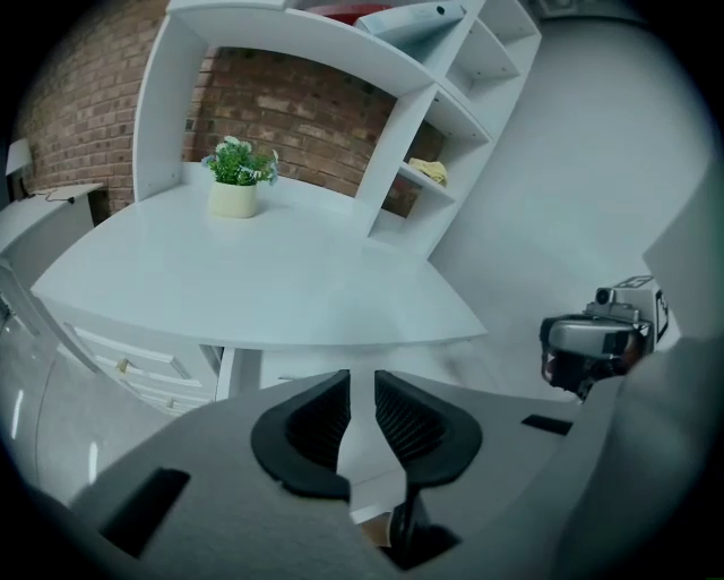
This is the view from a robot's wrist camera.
**Question:** Please tell me the depth of the surface at (x=358, y=358) as seen from the camera. Give it in m.
**Answer:** 0.350 m

**Question:** Depth reading at the surface at (x=318, y=255)? Give it in m.
**Answer:** 0.359 m

**Question:** Can you tell how far the surface at (x=458, y=297) is from the camera? Give it in m.
**Answer:** 0.513 m

**Question:** What is the depth value of the surface at (x=455, y=325)? Give it in m.
**Answer:** 0.369 m

**Question:** Not the pixel distance, the real one: how far is the surface at (x=458, y=297) from the surface at (x=477, y=263)? Give it in m.
**Answer:** 0.338 m

**Question:** If you measured straight from the surface at (x=358, y=358) to the surface at (x=319, y=340) with a ruler, what would you get? Give it in m.
**Answer:** 0.172 m

